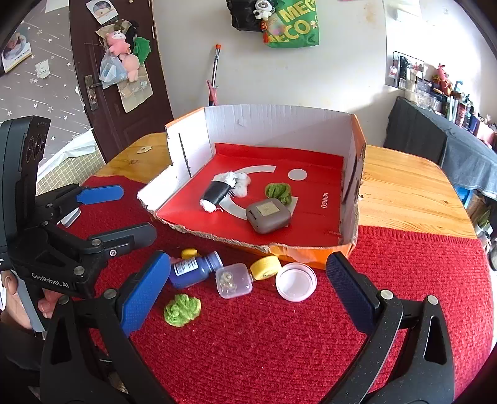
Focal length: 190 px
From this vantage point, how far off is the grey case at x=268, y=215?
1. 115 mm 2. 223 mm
2
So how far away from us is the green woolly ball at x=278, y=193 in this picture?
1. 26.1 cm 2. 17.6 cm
1
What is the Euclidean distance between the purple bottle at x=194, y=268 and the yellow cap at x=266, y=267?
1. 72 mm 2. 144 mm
1
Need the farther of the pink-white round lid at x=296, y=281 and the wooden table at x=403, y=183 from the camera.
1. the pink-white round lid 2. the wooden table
2
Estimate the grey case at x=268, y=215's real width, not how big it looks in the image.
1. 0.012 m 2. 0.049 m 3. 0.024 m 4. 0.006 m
2
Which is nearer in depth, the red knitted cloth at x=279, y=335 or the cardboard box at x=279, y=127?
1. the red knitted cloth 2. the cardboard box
1
